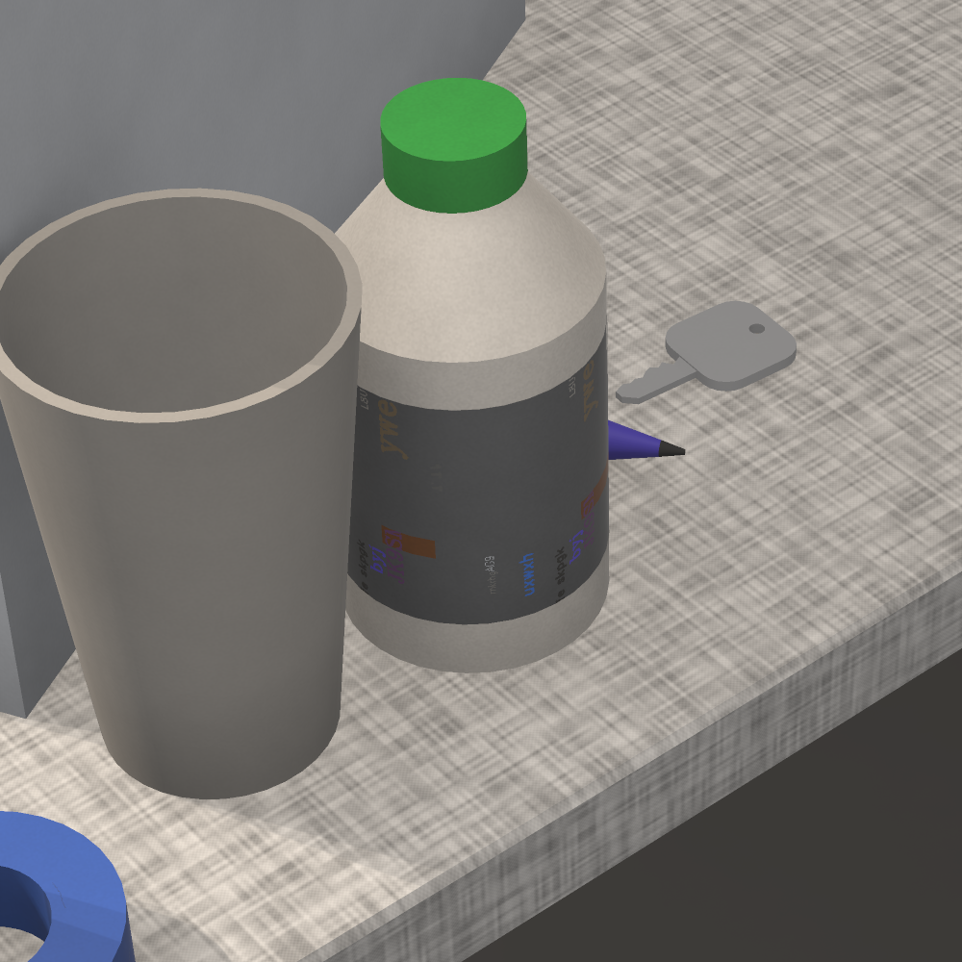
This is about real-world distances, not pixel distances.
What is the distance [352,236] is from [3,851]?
14.6cm

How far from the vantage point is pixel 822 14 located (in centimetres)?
92.0

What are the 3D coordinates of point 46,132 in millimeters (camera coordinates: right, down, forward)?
(-89, -71, 660)

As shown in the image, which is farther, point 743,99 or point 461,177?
point 743,99

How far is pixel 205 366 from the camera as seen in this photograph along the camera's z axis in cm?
69.0

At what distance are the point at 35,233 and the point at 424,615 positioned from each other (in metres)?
0.122

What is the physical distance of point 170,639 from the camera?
25.86 inches

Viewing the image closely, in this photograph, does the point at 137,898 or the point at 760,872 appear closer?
the point at 137,898

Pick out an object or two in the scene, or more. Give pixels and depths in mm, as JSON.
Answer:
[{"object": "bottle", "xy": [475, 394], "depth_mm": 669}, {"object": "key", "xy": [717, 352], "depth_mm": 800}]

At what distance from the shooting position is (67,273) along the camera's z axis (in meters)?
0.665

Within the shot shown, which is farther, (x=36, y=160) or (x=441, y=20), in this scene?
(x=441, y=20)

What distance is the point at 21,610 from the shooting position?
70.1cm

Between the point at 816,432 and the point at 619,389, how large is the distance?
0.163 ft

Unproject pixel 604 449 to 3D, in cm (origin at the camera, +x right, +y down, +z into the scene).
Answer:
(2.7, -0.7, 70.9)

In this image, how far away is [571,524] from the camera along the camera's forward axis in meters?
0.705

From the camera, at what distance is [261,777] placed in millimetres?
693

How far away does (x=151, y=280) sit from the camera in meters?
0.676

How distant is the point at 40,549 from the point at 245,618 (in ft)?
0.226
